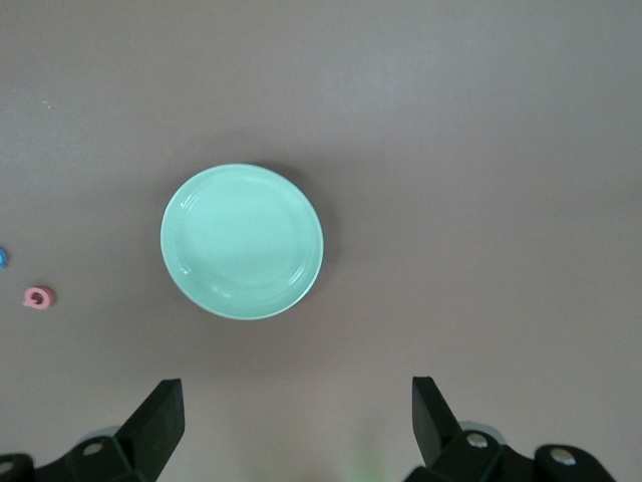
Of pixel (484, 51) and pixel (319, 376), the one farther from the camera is pixel (319, 376).
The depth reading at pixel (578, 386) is 55.3 cm.
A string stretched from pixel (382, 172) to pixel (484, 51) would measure 16.9 cm.
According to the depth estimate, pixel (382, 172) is 46.6 cm from the camera.
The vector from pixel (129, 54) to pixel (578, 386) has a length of 72.8 cm.
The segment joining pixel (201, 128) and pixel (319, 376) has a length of 36.7 cm.
